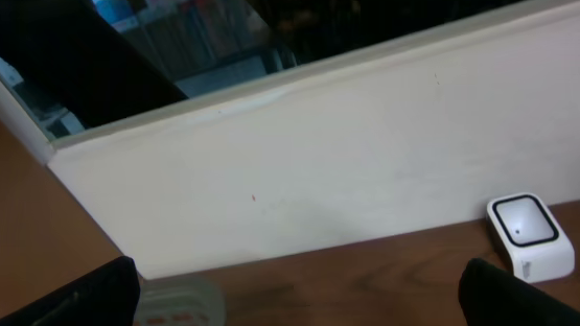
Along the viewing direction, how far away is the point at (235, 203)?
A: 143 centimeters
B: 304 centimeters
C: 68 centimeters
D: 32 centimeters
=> C
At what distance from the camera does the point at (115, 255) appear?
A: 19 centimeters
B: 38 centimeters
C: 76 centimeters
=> C
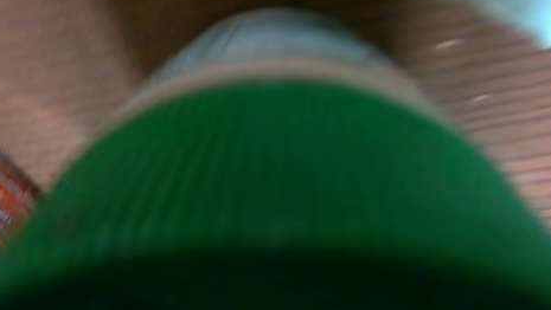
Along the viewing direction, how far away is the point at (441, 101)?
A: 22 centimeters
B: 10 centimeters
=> B
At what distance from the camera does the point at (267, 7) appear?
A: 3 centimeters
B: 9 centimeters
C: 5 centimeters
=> B
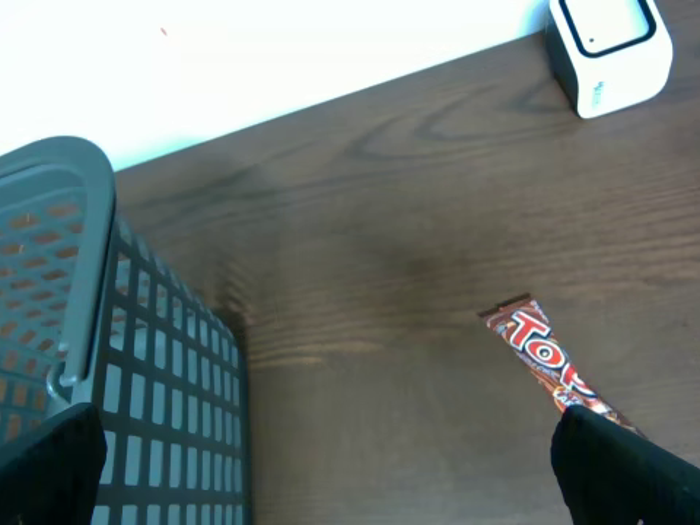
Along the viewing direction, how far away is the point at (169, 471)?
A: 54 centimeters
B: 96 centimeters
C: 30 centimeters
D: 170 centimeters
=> C
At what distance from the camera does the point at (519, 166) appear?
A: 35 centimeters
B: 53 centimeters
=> B
